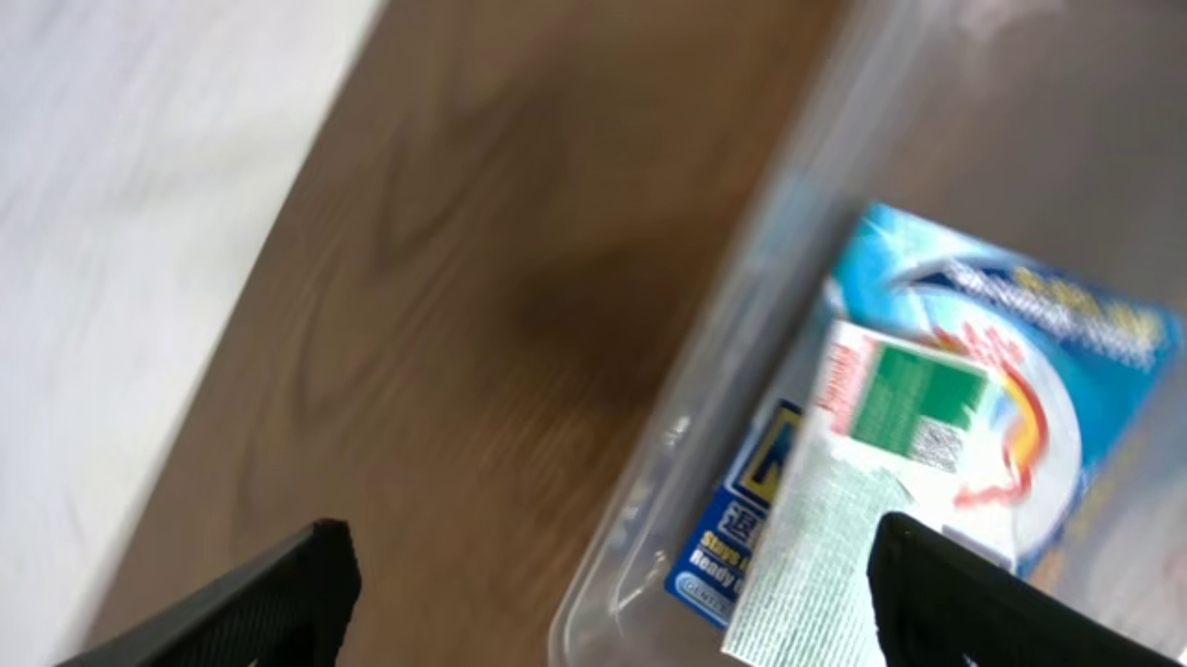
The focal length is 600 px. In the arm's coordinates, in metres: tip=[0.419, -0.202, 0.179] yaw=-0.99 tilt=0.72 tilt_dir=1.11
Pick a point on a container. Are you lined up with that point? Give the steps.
Container: pixel (995, 117)
Going straight down, the gripper lands at: (750, 478)
Offset right in the image ≈ 0.096 m
Offset up in the image ≈ 0.145 m
Image right, in the arm's axes = (cos(yaw), sin(yaw)) = (cos(-0.99), sin(-0.99)) = (0.549, -0.836)
Image up, in the arm's axes = (-sin(yaw), cos(yaw)) = (0.836, 0.549)
Move = offset right * image right + offset up * image up = 0.096 * (0.549, -0.836) + 0.145 * (0.836, 0.549) = (0.174, -0.001) m
Target = tip + move = (0.419, -0.202) + (0.174, -0.001) = (0.593, -0.203) m
Length of the move = sqrt(0.174^2 + (-0.001)^2) = 0.174 m
Lined up (within 0.02 m)? 0.174 >= 0.02, so no
